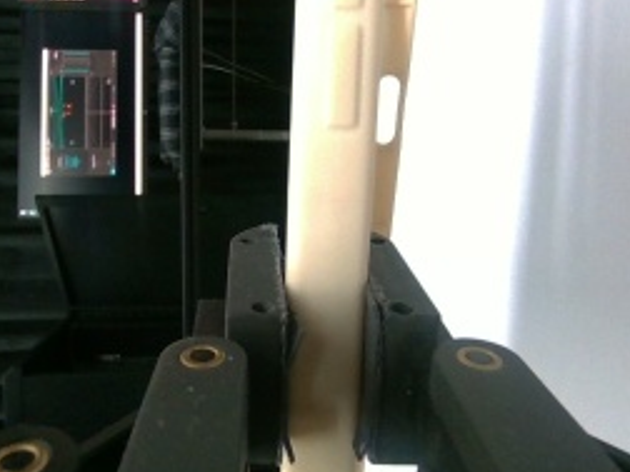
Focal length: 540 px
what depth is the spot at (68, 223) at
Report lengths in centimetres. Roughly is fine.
139
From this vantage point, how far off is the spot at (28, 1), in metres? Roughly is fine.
1.49
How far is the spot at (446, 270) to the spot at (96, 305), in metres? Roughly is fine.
1.40
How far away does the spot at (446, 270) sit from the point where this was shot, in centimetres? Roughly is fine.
27
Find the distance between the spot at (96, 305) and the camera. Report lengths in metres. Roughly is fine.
1.48
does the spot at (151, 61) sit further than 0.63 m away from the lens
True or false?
True
